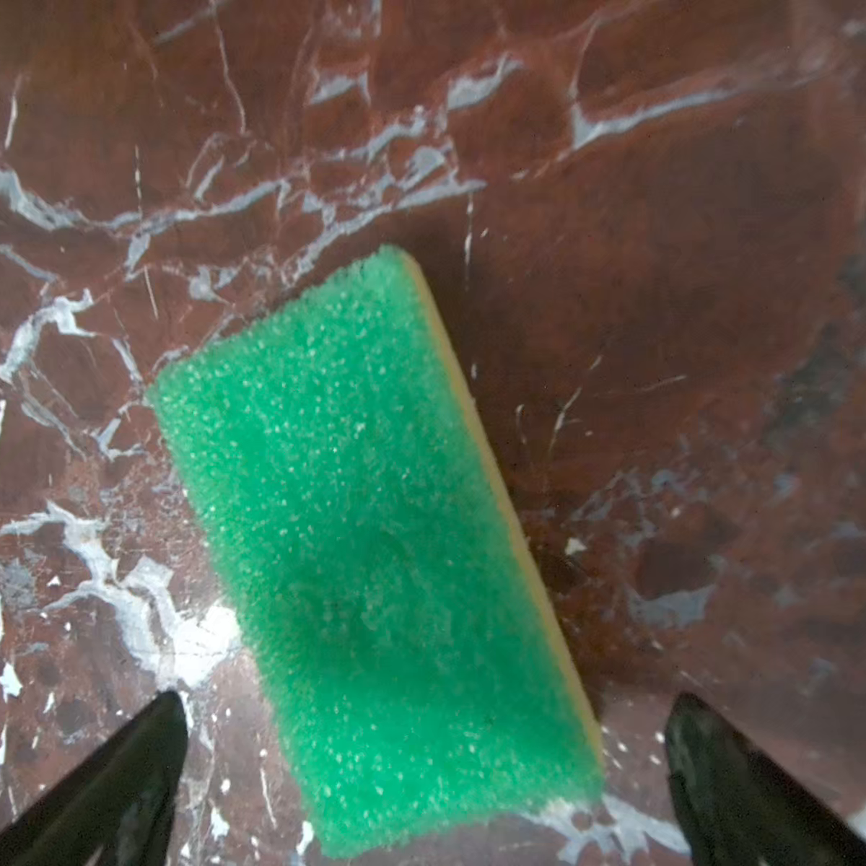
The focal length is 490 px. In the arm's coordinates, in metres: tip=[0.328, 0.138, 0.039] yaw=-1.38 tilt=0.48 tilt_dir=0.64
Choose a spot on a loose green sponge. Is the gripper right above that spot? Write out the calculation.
Loose green sponge: pixel (368, 541)
Going straight down, the gripper lands at: (435, 686)
Offset right in the picture ≈ -0.016 m
Offset up in the picture ≈ 0.029 m
Picture right, in the arm's axes = (cos(yaw), sin(yaw)) = (cos(-1.38), sin(-1.38)) = (0.190, -0.982)
Picture up, in the arm's axes = (-sin(yaw), cos(yaw)) = (0.982, 0.190)
Move = offset right × picture right + offset up × picture up = -0.016 × (0.190, -0.982) + 0.029 × (0.982, 0.190) = (0.025, 0.021) m
Target = tip + move = (0.328, 0.138) + (0.025, 0.021) = (0.353, 0.159) m
Length of the move = √(0.025² + 0.021²) = 0.033 m
Lined up (within 0.02 m)? 0.033 ≥ 0.02, so no
